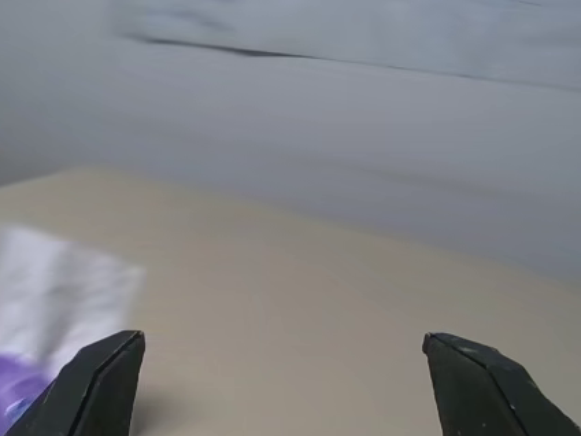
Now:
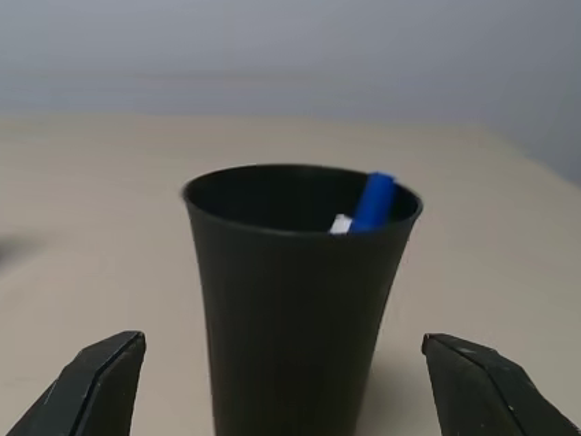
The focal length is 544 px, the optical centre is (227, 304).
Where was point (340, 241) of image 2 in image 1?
out of view
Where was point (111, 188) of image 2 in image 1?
[273, 340]
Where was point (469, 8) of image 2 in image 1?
out of view
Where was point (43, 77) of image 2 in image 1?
[251, 149]
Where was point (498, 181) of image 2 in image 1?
out of view
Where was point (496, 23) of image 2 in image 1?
out of view
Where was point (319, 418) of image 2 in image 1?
out of view
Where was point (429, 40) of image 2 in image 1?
out of view
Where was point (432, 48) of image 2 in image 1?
out of view
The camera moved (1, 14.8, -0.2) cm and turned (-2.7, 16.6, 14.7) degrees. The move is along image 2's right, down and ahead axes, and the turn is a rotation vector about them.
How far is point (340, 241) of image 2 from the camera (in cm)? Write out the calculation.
Match in image 1: out of view, so can't triangulate
Estimated depth ≈ 15.7 cm
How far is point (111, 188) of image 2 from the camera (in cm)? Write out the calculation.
Match in image 1: (273, 340)
Lens distortion: small
Corrected for the turn = (273, 340) rotated by (2.7, -16.6, -14.7) degrees = (120, 322)
Shift in y = 322 - 188 = 134 px
Pixels from centre = 322 - 304 = 18 px
Depth = (focal length · move down - pixels from centre · move ahead) / shift = (544 · 14.8 - 18 · (-0.2)) / 134 = (8051.2 - (-3.6)) / 134 = 8054.8 / 134 = 60.1 cm
